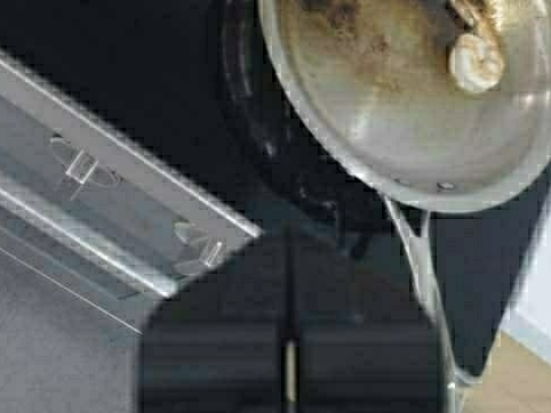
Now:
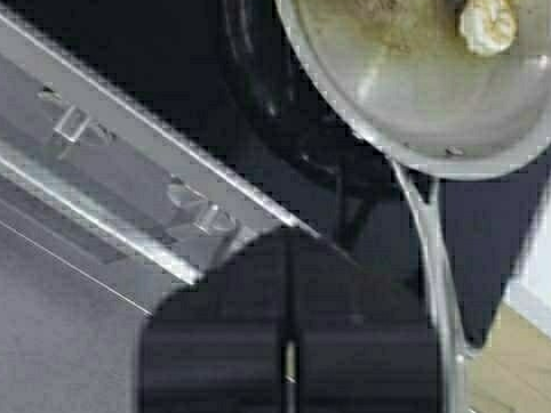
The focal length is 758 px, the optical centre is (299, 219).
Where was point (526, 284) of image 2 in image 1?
[523, 312]
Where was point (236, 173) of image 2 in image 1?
[235, 210]
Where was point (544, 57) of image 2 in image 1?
[532, 94]
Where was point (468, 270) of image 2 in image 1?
[463, 300]
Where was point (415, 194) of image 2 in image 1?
[407, 229]
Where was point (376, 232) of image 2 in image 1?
[372, 264]
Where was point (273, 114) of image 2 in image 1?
[272, 151]
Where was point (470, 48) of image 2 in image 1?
[460, 86]
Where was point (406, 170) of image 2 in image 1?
[397, 206]
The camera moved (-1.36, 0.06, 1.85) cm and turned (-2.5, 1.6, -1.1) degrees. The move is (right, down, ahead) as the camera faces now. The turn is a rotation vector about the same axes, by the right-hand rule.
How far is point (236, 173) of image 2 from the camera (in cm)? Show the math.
Same point in image 1: (235, 210)
Lens distortion: small
Without the rotation = (235, 210) rotated by (2.5, -1.6, 1.1) degrees = (214, 175)
Shift in x = 214 - 236 = -22 px
Pixels from centre = 214 - 299 = -85 px
Depth = (focal length × move right - pixels from centre × move ahead) / shift = (758 × (-1.36) - (-85) × 1.85) / (-22) = (-1030.88 - (-157.25)) / (-22) = -873.63 / (-22) = 39.7 cm
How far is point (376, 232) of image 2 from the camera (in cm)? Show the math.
Same point in image 1: (372, 264)
Lens distortion: small
Without the rotation = (372, 264) rotated by (2.5, -1.6, 1.1) degrees = (350, 232)
Shift in x = 350 - 376 = -26 px
Pixels from centre = 350 - 299 = 51 px
Depth = (focal length × move right - pixels from centre × move ahead) / shift = (758 × (-1.36) - 51 × 1.85) / (-26) = (-1030.88 - 94.35) / (-26) = -1125.23 / (-26) = 43.3 cm
